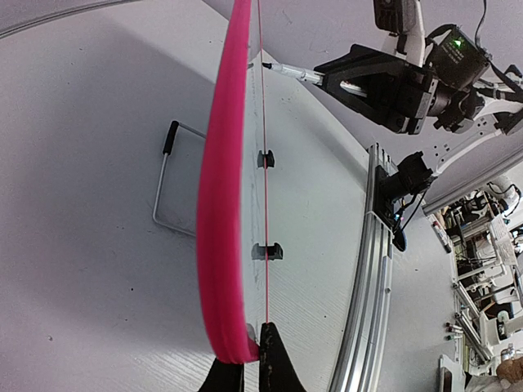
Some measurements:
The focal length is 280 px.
In the gripper's forward direction, the gap from the tips to the marker located at column 300, row 73 measures 152mm.
Laterally, the marker located at column 300, row 73 lies away from the gripper tips by 34mm right.
From the wrist cam's viewpoint, getting the tool on the marker located at column 300, row 73 means going up.
